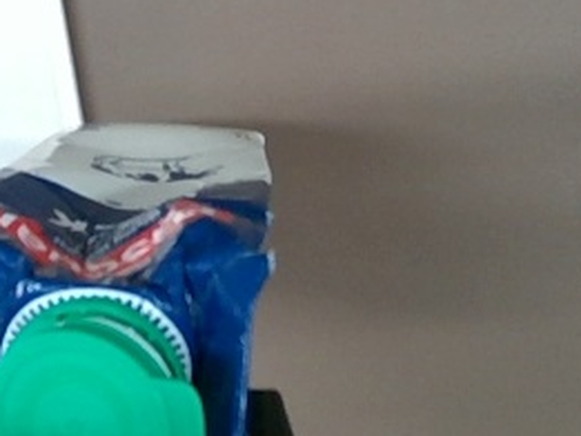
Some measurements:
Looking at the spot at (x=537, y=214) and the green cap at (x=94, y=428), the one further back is the spot at (x=537, y=214).
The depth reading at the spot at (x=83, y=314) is 4.9 inches.
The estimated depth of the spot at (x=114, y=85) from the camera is 15.6 inches.
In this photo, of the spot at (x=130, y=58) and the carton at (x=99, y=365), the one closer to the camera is the carton at (x=99, y=365).
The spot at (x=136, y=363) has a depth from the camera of 4.7 inches.
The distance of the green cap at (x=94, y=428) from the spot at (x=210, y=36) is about 11.6 inches.
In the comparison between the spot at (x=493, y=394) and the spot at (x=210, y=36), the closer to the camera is the spot at (x=210, y=36).
